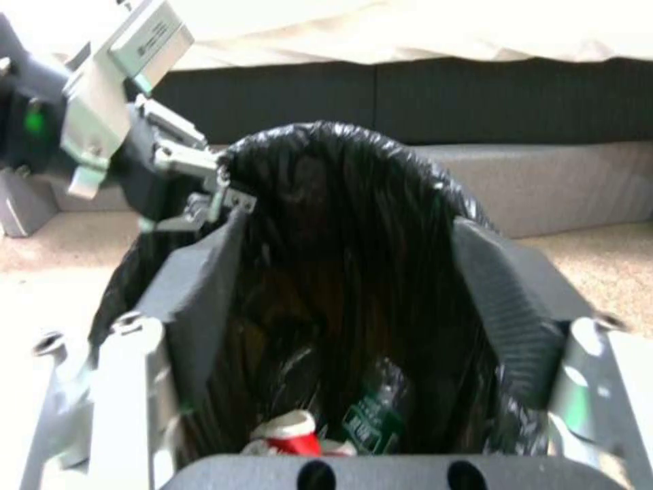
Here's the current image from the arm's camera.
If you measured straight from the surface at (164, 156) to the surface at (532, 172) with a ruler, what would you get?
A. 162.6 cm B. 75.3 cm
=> B. 75.3 cm
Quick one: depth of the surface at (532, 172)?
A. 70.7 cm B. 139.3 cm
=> A. 70.7 cm
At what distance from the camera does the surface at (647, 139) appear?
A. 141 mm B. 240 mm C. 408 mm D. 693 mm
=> D. 693 mm
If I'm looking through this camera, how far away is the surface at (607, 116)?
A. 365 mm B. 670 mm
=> B. 670 mm
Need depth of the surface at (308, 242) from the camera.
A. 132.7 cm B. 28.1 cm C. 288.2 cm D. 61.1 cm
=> B. 28.1 cm
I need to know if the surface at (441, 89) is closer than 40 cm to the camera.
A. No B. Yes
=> A. No
